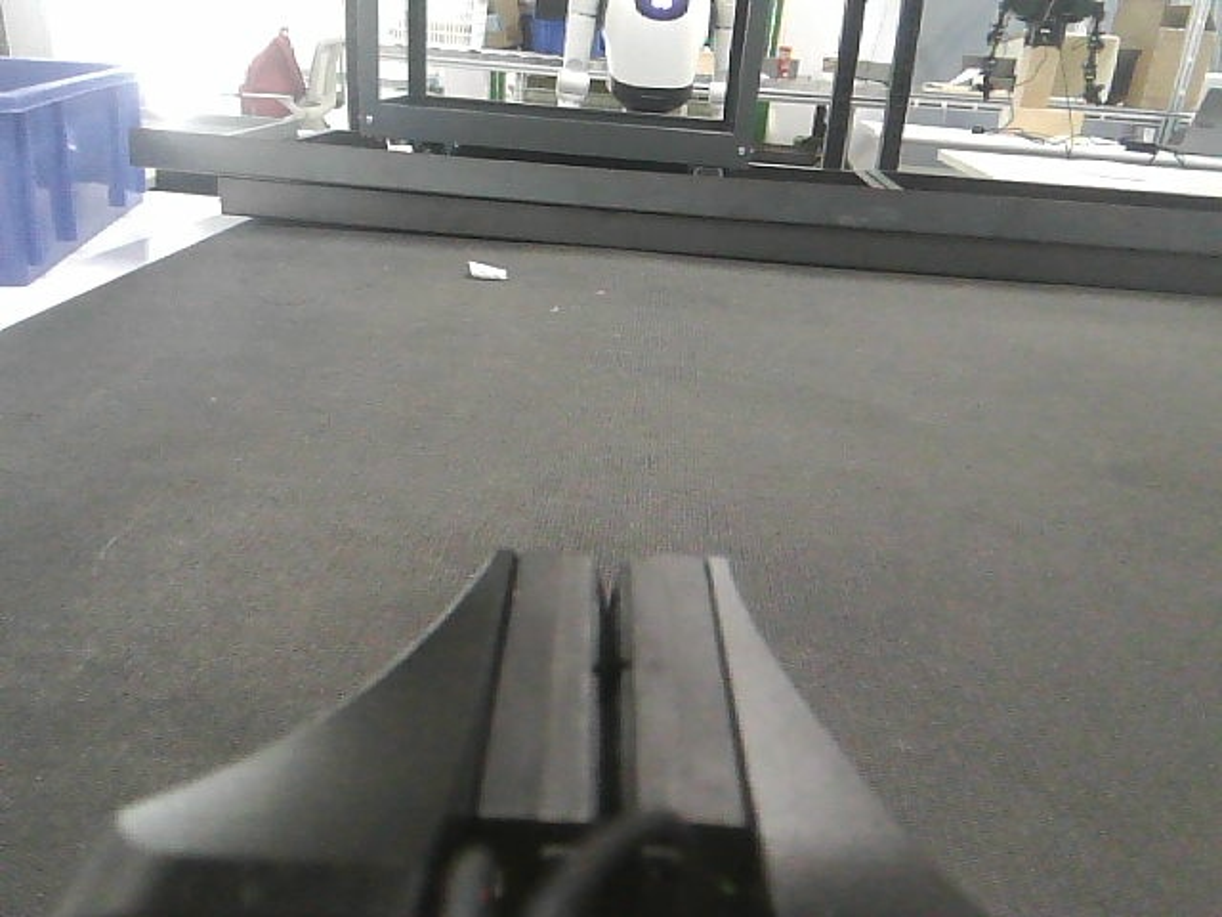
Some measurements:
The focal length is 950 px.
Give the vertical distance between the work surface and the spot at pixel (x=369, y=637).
0.0 centimeters
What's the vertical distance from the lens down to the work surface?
21.5 centimeters
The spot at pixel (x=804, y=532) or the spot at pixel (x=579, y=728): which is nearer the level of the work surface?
The spot at pixel (x=804, y=532)
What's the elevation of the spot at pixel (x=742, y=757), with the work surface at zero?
15.8 centimeters
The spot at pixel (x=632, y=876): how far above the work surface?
15.5 centimeters
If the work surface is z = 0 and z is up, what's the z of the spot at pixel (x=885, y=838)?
15.9 centimeters
